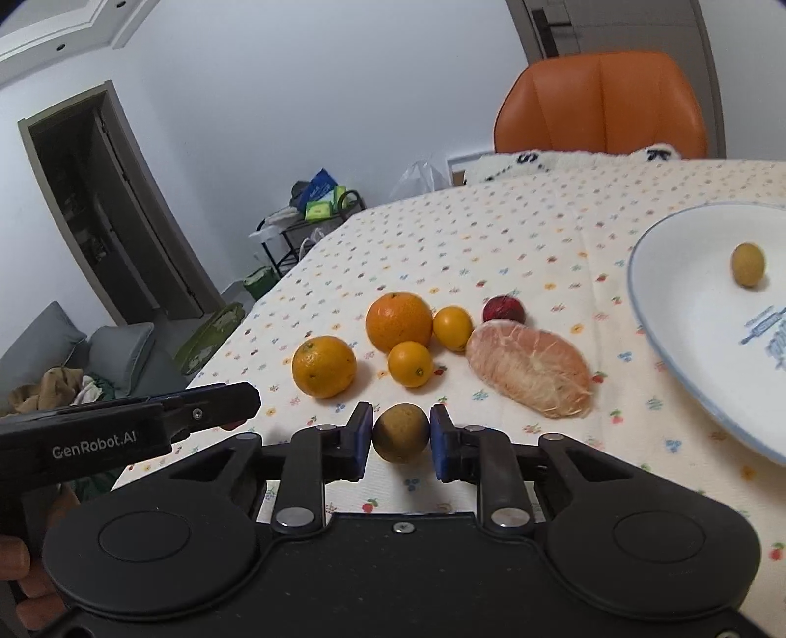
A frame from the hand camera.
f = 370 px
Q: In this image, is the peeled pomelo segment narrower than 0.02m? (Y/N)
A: N
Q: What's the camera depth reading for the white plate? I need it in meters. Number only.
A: 0.139
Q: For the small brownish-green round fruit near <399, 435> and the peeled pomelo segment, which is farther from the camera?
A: peeled pomelo segment
